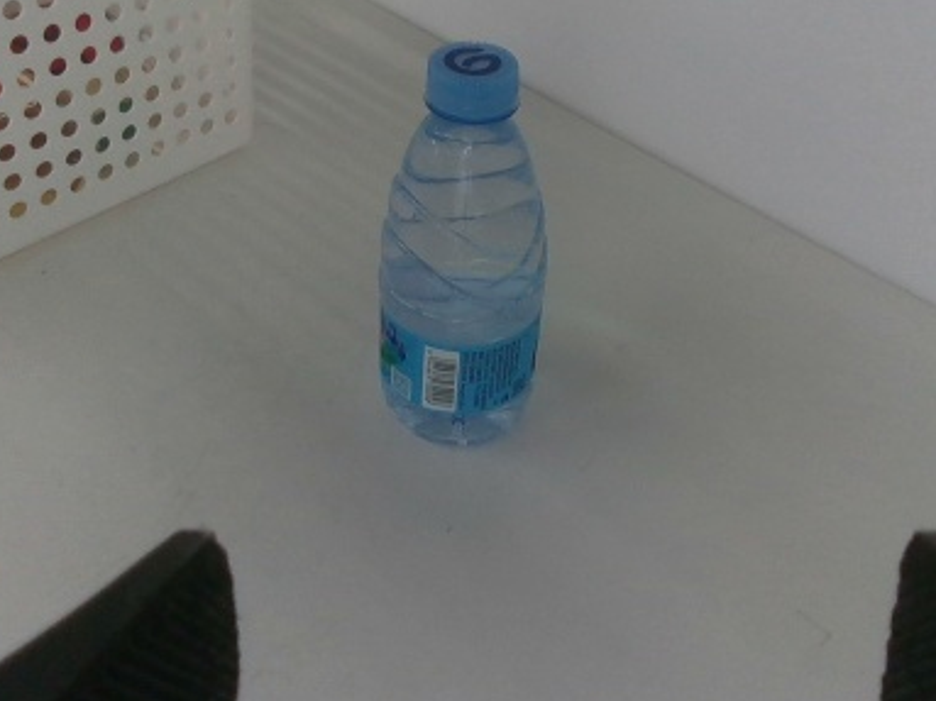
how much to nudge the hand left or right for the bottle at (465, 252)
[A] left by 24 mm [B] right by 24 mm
A
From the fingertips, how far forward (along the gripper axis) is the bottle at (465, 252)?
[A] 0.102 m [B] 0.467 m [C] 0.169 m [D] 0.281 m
D
